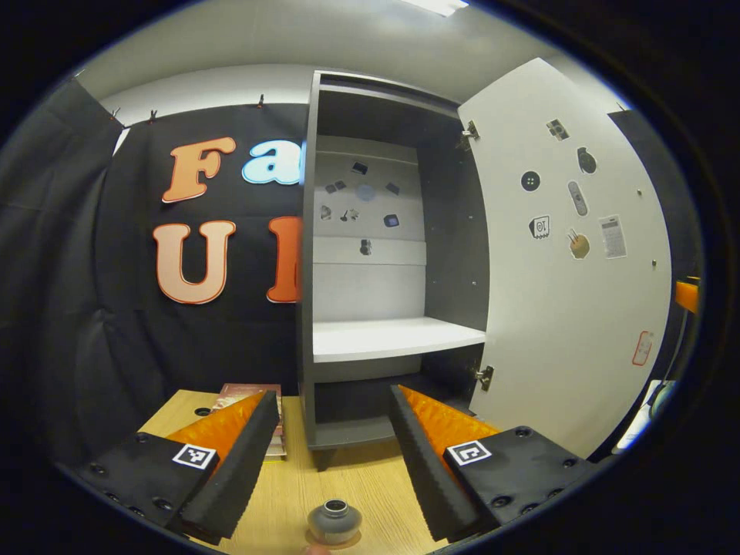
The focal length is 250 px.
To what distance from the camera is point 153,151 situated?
22.98 inches

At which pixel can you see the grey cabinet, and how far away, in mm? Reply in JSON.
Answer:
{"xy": [377, 339], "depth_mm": 437}

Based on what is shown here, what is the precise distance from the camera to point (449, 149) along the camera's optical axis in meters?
0.55

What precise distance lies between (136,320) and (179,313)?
0.22 meters

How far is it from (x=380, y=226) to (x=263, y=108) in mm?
802

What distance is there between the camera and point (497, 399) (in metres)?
0.38

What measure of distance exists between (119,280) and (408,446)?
1019 millimetres

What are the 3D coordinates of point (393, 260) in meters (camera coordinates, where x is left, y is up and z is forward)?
(-0.066, 0.054, 0.677)

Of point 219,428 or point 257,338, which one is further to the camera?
point 257,338

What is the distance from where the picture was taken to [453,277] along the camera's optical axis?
0.59 m

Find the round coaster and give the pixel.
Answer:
(355, 539)

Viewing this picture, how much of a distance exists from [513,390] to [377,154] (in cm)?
77.7

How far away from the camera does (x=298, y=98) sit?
31.17 inches

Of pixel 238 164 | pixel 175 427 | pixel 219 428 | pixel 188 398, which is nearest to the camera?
pixel 219 428

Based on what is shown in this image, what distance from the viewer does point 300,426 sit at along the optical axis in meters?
0.55

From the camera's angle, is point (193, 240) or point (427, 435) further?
point (193, 240)

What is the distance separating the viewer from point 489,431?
8.5 cm

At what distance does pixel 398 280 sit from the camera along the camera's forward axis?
2.246 ft

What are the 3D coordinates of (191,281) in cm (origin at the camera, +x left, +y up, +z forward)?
(57.4, -1.3, 64.8)
